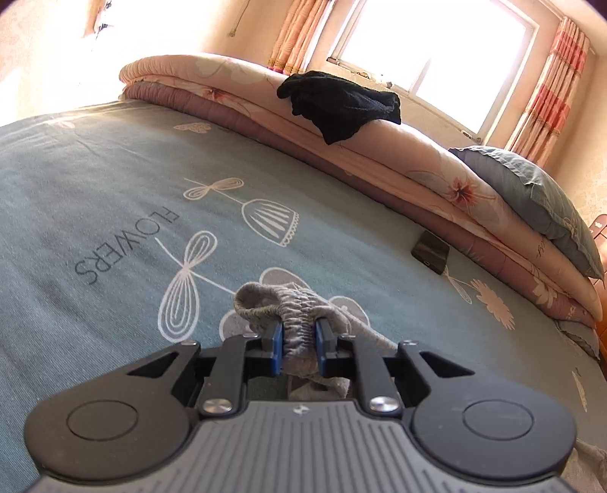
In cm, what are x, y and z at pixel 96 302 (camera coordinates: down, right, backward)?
(3.6, -16.2, -18.1)

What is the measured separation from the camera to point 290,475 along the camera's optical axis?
41mm

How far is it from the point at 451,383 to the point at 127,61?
163.1cm

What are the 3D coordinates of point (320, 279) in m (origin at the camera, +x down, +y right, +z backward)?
(0.026, 0.023, -0.323)

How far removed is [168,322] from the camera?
20.1cm

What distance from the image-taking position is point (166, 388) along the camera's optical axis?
64mm

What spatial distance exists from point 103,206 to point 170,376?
0.281 metres

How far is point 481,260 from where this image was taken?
0.661 m

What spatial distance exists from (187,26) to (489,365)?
1998mm

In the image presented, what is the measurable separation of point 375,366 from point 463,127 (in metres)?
2.379

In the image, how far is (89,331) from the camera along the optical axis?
16.1cm

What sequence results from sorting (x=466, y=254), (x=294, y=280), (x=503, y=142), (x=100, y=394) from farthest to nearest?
(x=503, y=142) > (x=466, y=254) > (x=294, y=280) > (x=100, y=394)

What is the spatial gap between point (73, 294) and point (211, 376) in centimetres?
18.7

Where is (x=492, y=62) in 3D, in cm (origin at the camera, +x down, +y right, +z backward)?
(-158.0, 155.8, -147.7)

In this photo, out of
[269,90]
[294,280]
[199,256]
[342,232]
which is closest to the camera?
[199,256]

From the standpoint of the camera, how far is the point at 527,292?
25.85 inches

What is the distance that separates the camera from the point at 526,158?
1571 mm

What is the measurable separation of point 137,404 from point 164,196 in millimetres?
319

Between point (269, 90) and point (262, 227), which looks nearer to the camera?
point (262, 227)

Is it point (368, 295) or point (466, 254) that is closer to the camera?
point (368, 295)

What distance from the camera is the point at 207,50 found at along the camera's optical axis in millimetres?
1479

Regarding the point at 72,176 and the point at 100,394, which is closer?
the point at 100,394

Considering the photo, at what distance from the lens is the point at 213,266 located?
269 mm
